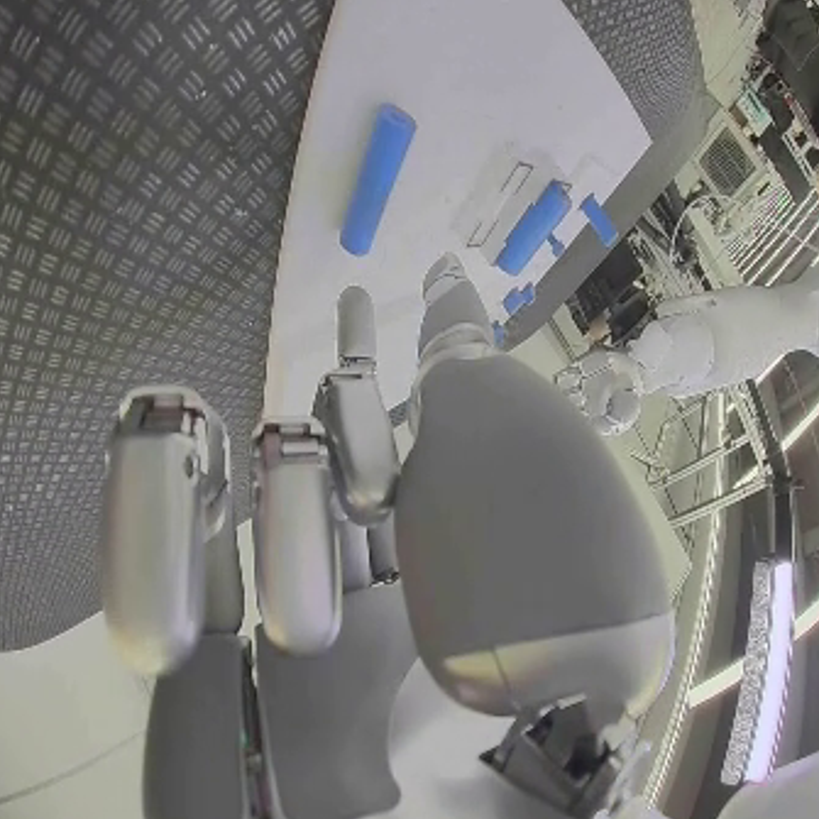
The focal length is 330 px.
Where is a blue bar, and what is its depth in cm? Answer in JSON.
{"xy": [392, 130], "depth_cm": 9.6}
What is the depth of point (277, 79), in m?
0.07
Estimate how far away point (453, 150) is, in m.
0.14
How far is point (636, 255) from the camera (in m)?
1.59
